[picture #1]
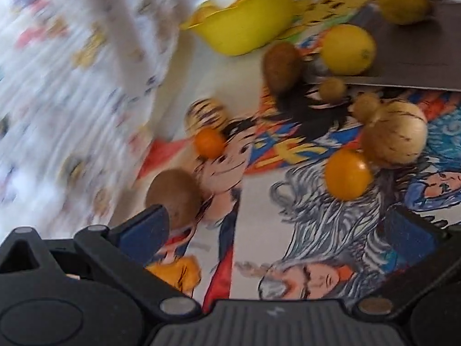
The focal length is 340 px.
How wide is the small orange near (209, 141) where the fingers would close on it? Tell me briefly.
Approximately 3.5 centimeters.

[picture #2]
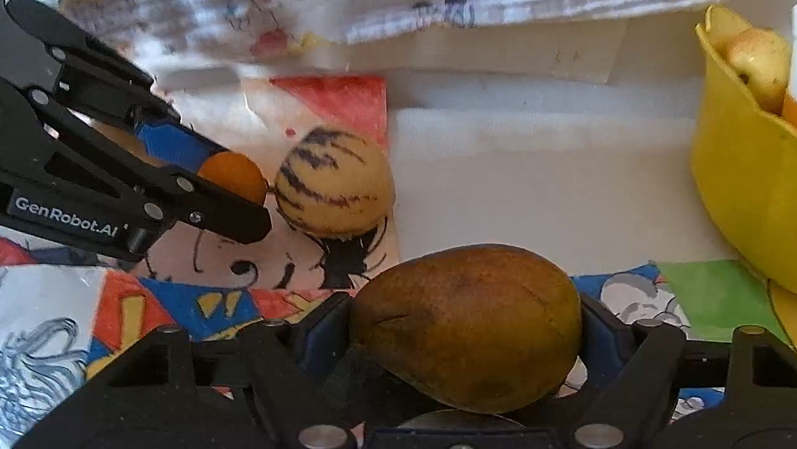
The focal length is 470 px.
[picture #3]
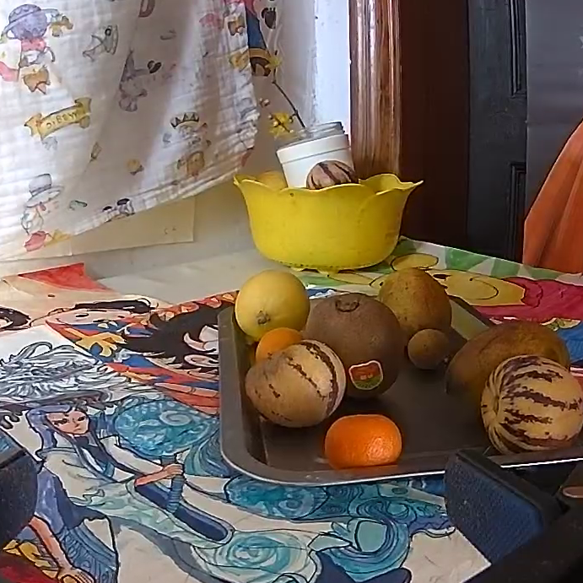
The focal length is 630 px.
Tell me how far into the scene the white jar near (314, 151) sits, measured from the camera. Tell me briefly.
The camera is 66.4 centimeters from the white jar near (314, 151).

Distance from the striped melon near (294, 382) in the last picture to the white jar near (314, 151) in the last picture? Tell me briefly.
About 41.1 centimeters apart.

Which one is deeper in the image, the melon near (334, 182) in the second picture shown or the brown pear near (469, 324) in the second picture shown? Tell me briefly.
I'd go with the melon.

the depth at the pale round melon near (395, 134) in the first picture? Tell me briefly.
Estimated at 20.6 centimeters.

